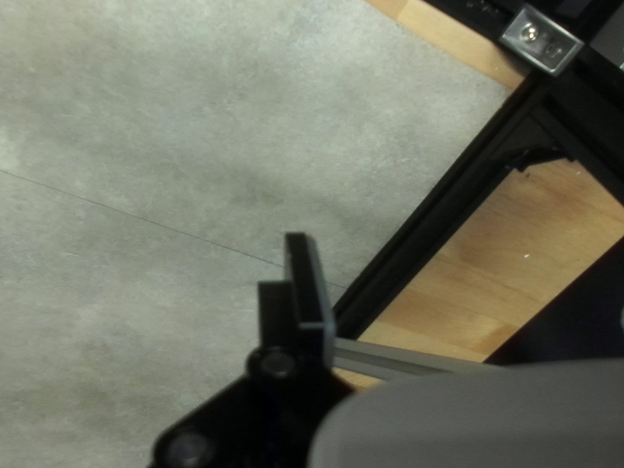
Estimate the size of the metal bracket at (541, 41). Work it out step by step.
True size ≈ 3.5 cm
Endpoints: (512, 21), (570, 61)
Size in the image = sqrt((570 - 512)^2 + (61 - 21)^2) = 70 px
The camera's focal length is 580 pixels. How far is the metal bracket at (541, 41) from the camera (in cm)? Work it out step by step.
Distance = focal length * true size / size in the image = 580 * 3.5 / 70 = 29.0 cm
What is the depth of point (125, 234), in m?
0.36
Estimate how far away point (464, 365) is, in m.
0.30
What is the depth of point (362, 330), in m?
0.41
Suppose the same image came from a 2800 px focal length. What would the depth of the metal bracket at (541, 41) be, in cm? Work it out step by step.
Distance = focal length * true size / size in the image = 2800 * 3.5 / 70 = 140.0 cm
